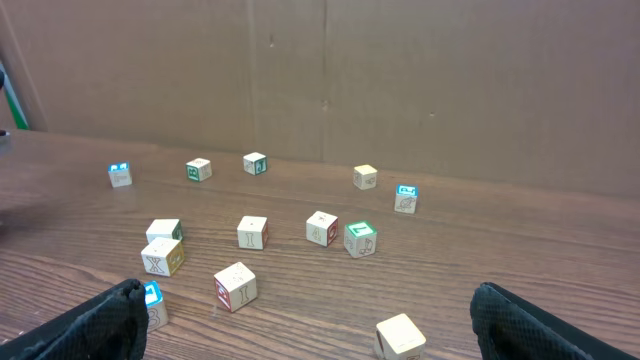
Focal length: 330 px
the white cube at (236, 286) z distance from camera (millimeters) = 307
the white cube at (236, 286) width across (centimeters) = 4
